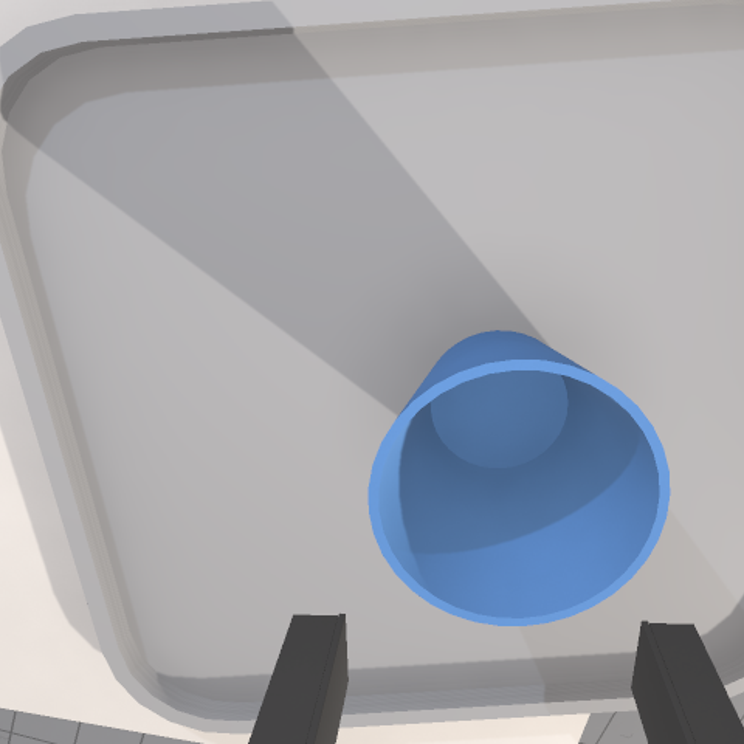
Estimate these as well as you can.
Centering the tool tip on the tray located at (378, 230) calls for a sideways translation of 37 millimeters to the left.
Aligning the fingers with the tray, as seen in the wrist camera, takes a vertical move of 76 millimeters up.
The side-to-side move that centers the gripper on the cup is 15 millimeters to the right.
